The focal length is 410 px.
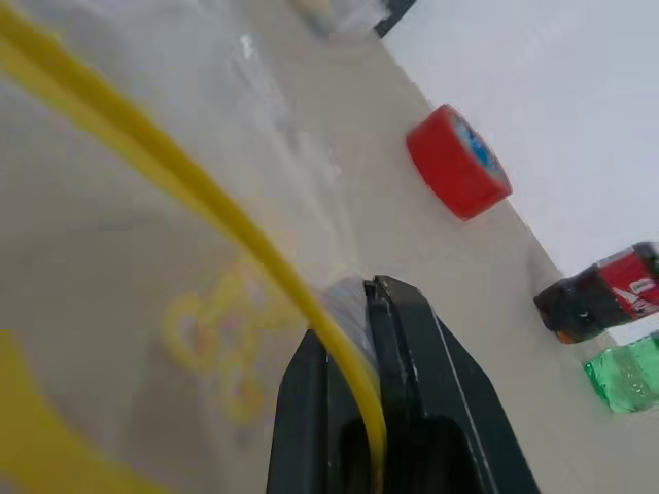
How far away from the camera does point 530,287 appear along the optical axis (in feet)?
1.43

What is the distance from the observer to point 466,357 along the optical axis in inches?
2.60

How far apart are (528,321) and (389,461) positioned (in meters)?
0.36

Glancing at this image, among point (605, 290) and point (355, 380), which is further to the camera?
point (605, 290)

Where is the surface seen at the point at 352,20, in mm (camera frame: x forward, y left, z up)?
(435, -29, 249)

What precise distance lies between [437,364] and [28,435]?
0.304 ft

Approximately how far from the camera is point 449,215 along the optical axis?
15.12 inches

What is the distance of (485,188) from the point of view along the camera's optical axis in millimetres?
370

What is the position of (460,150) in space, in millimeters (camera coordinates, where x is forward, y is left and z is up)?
(362, -121, 89)

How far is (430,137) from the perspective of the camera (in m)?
0.38

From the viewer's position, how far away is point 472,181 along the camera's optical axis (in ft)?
1.20

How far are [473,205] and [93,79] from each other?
0.36 m

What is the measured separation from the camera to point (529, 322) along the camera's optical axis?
1.226 ft

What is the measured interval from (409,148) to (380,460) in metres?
0.37

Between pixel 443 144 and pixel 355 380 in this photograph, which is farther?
pixel 443 144

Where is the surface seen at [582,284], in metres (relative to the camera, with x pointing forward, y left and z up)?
(0.372, -0.236, -0.032)

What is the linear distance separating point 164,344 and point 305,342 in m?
0.07

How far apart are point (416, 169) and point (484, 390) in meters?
0.35

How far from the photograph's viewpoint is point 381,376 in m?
0.06

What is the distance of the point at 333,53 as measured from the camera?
39.9cm
